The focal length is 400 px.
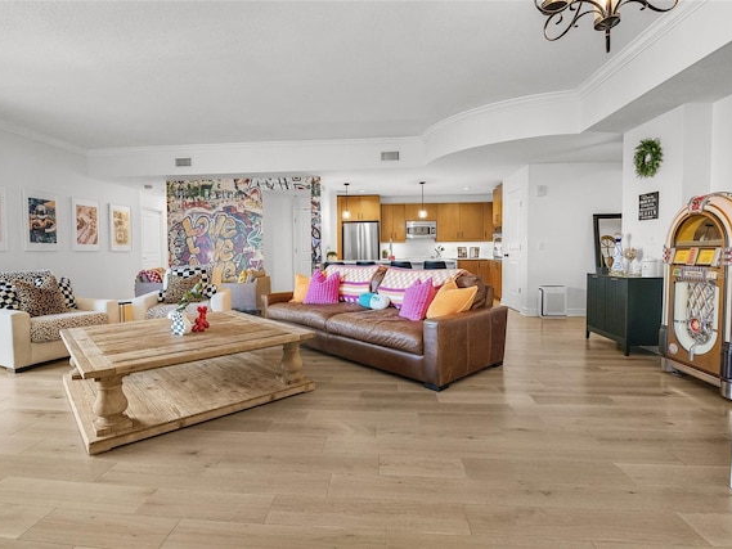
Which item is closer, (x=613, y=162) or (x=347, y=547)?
(x=347, y=547)

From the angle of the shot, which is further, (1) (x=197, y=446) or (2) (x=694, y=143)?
(2) (x=694, y=143)

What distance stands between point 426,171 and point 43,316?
18.2 feet

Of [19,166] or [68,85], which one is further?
[19,166]

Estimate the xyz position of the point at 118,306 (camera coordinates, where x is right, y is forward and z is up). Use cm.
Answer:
(-277, 441, -36)

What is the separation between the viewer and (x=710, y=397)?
298 cm

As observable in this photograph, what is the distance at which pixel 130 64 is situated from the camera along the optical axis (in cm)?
372

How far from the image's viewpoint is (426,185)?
843cm

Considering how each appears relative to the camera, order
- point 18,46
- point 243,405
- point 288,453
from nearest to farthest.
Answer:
point 288,453
point 243,405
point 18,46

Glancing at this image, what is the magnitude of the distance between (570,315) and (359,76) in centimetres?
496

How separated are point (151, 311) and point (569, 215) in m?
6.19

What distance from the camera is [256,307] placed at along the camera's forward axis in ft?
21.0

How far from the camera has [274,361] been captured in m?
3.69

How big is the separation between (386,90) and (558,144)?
242 cm

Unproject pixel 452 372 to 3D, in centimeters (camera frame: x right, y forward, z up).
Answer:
(67, 314, -76)

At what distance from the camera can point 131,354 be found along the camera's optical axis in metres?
2.38

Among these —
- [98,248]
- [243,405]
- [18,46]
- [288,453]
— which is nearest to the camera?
[288,453]

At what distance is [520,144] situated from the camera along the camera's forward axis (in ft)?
17.0

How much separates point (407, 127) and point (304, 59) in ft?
7.96

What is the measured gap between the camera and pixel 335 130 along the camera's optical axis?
5.86m

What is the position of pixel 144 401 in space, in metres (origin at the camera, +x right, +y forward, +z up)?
(-1.53, 2.72, -0.88)

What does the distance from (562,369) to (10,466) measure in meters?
3.93

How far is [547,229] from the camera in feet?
21.4
